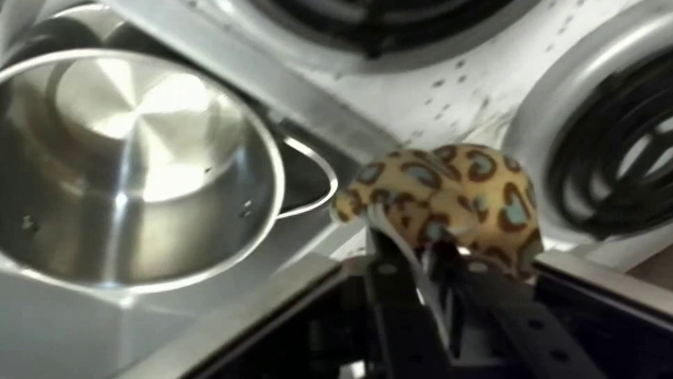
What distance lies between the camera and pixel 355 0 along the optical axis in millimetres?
158

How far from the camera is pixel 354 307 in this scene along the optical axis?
0.129 metres

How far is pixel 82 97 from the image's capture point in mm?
226

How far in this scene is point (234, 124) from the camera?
0.238m

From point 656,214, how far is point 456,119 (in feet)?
0.393

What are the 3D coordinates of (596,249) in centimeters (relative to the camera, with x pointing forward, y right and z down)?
(28.4, 14.2, 3.3)

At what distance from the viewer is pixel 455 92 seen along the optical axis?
0.649 ft

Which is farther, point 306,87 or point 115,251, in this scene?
point 115,251

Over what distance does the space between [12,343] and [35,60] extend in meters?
0.209

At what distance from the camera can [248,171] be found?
246 millimetres

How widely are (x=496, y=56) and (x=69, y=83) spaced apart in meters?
0.177

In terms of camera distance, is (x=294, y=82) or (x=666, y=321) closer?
(x=666, y=321)

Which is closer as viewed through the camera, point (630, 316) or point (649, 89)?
point (630, 316)

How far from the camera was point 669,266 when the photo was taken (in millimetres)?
299

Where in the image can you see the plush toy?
(468, 196)

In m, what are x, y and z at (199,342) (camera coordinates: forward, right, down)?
(0.103, -0.028, 0.031)

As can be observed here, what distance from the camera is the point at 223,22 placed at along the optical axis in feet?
0.516

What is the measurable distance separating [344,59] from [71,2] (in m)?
0.092
